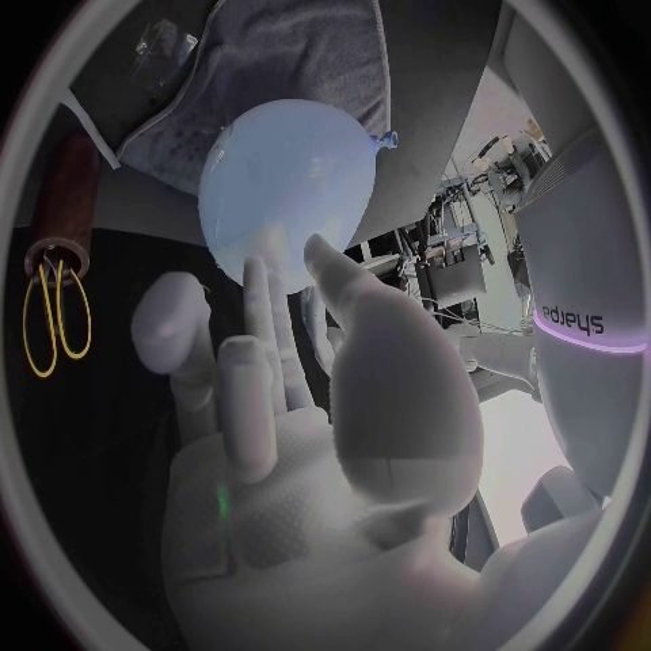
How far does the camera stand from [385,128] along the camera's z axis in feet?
0.69

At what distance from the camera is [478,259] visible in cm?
112.3
